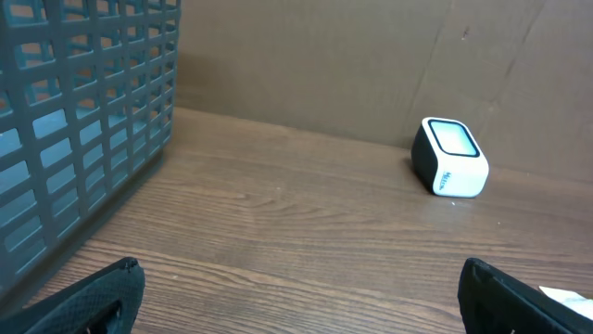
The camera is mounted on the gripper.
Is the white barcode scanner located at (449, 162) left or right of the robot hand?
Easy: right.

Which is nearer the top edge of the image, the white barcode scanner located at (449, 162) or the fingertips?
The white barcode scanner located at (449, 162) is closer to the top edge than the fingertips.

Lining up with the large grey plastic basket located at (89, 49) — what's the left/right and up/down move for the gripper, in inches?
Shift it 6.2 inches left and 2.1 inches up.

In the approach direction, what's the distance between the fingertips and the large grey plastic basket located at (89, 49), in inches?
Approx. 6.7 inches.

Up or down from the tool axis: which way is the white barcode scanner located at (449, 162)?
Shift down.

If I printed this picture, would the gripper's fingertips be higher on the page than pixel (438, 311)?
Yes.

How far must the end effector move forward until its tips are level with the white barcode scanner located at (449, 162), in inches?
Estimated 13.5 inches.

